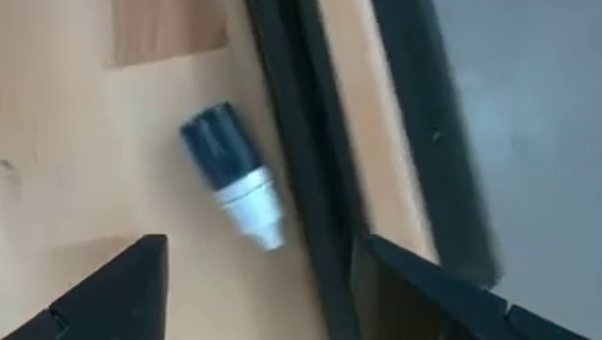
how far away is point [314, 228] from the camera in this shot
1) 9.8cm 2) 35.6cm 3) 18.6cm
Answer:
3
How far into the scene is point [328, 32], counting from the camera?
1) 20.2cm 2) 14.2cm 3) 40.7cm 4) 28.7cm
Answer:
1
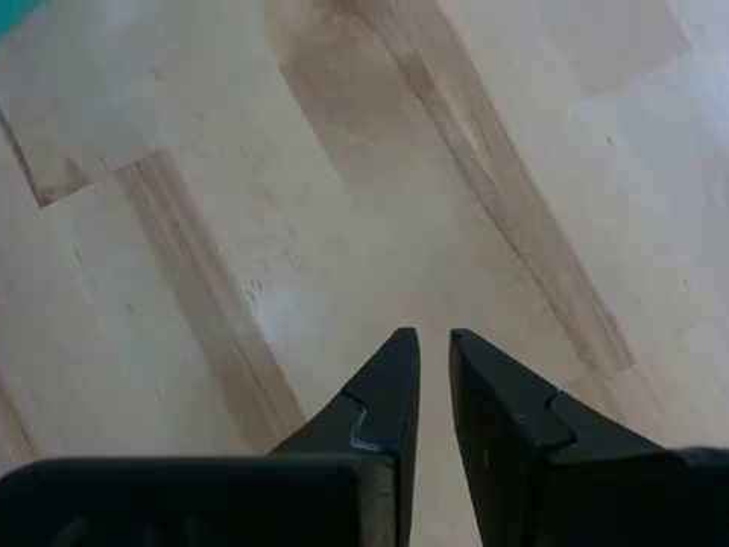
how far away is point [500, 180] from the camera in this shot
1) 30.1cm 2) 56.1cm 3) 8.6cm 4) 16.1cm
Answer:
4
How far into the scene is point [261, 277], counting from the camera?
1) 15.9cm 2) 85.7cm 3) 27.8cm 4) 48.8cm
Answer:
1
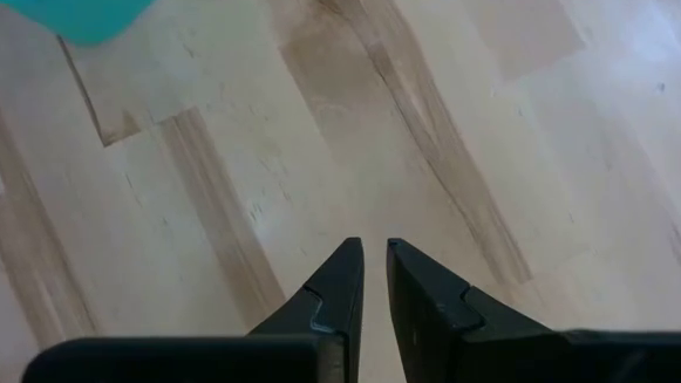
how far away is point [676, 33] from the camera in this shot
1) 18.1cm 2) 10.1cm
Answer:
1
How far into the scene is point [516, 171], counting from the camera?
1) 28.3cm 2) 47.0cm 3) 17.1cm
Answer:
3
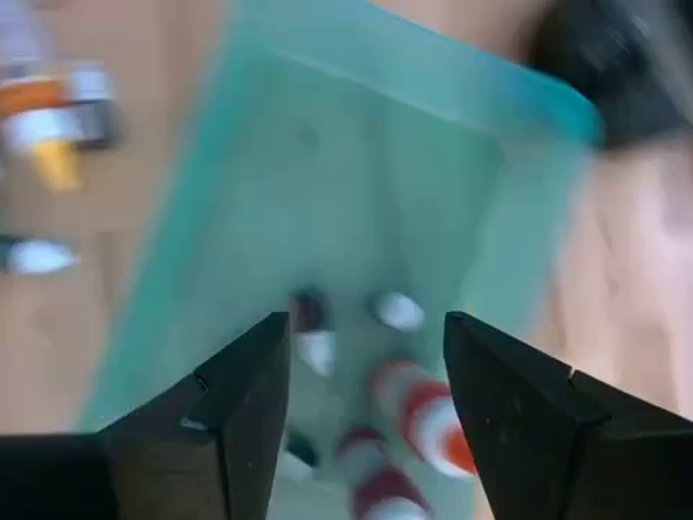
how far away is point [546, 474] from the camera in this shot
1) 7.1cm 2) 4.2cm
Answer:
1
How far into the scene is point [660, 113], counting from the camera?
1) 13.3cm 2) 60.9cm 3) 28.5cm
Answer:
3
